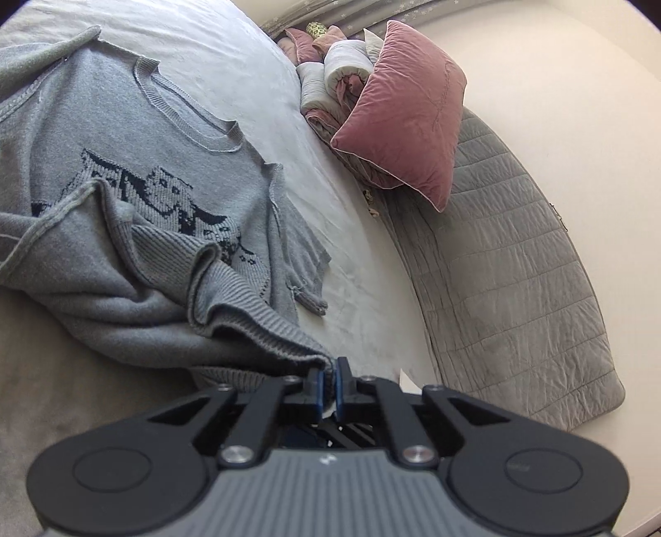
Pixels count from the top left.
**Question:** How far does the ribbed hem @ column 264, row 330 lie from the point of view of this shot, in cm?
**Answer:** 14.0

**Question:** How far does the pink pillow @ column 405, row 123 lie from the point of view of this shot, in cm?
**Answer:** 74.7

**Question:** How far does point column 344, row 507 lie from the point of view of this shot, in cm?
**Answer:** 4.7

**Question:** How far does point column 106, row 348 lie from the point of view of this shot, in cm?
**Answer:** 12.6

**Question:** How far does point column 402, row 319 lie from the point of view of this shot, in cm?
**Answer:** 75.4

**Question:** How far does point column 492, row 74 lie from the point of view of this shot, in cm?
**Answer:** 125.3

